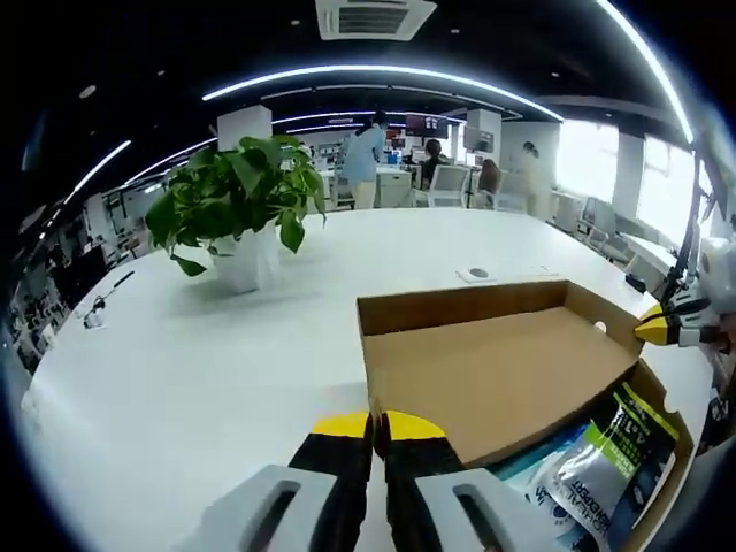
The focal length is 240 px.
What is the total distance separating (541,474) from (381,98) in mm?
6360

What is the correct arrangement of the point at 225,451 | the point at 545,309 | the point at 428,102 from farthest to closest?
the point at 428,102
the point at 545,309
the point at 225,451

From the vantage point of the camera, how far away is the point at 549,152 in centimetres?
350.6

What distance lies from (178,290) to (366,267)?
18.65 inches

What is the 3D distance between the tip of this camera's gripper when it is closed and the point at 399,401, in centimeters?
4.8

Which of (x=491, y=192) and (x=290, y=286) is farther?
(x=491, y=192)

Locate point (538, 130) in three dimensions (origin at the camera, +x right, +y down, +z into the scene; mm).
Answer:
(3609, -3833, 3549)

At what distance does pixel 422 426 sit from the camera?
0.294 feet

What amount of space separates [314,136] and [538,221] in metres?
6.120

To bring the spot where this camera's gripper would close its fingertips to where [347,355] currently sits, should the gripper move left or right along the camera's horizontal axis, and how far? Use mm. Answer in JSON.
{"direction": "left", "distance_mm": 37}

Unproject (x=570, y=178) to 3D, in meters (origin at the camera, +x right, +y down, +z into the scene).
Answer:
(3.798, -2.401, 3.203)

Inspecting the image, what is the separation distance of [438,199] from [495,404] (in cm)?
260.5

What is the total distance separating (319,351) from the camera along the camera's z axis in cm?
30.7

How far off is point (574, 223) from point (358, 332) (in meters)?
4.729

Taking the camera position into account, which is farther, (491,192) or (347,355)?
(491,192)

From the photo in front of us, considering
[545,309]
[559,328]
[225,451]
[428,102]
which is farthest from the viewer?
[428,102]

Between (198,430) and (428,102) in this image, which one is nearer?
(198,430)

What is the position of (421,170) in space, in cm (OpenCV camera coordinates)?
(48.9, -149.1, 248.0)

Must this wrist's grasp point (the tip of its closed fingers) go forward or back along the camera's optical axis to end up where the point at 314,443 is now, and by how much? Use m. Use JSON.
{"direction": "back", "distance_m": 0.049}

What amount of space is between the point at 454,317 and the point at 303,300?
0.265m

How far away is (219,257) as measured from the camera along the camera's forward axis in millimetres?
370

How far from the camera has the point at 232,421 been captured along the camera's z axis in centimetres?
21.0

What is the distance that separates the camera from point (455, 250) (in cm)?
57.9

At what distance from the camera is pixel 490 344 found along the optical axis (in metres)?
0.212

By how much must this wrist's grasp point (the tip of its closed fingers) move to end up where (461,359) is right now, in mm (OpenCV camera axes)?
(74, 1, 73)

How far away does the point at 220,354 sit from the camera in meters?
0.292

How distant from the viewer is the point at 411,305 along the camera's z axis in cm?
23.1
